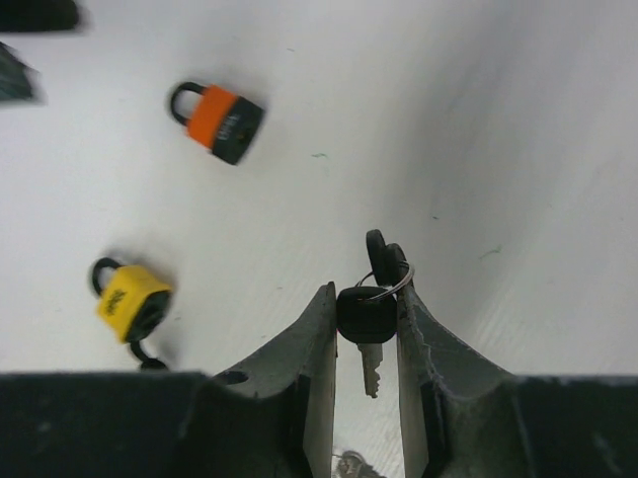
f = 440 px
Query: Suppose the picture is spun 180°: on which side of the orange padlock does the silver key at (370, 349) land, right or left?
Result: left
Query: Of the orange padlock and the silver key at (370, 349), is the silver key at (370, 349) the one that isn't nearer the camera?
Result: no
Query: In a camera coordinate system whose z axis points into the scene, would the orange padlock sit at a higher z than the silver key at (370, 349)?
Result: yes
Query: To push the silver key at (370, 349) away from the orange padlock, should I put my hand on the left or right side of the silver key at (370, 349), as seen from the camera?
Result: left
